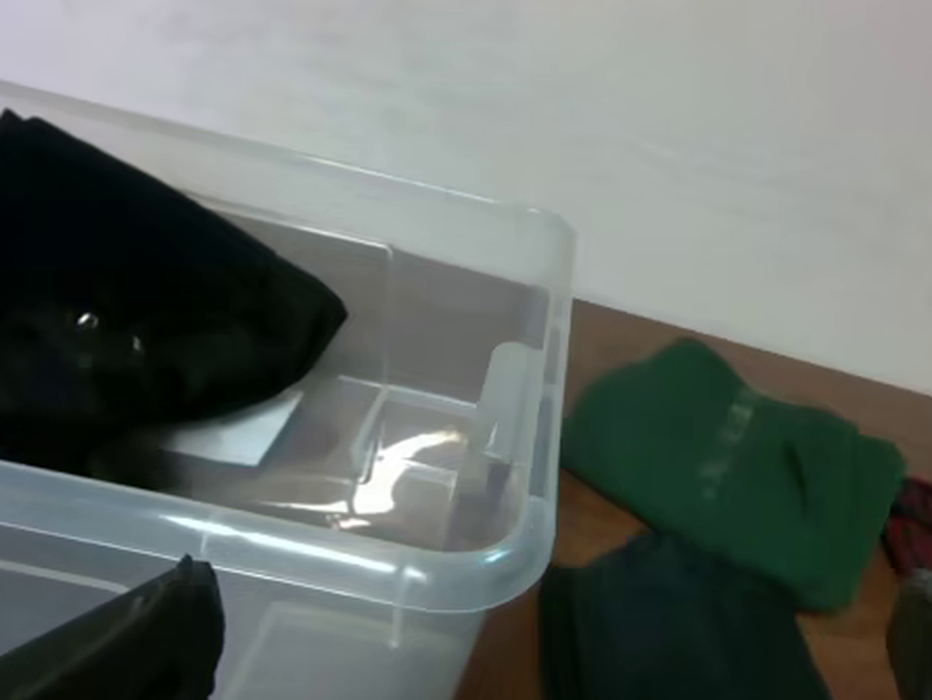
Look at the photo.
- Taking the green garment @ [742, 471] as reference, does the container @ [358, 498] lie to the right or left of it in the picture?
Options: right | left
- left
- Can you tell me if the black garment @ [673, 644] is right or left of the container @ [358, 498] in this shot?
Options: left | right
- right
- Judging by the image, which way, down or up, should the container @ [358, 498] go to reach the black garment @ [673, 644]?
Options: down | up
- down
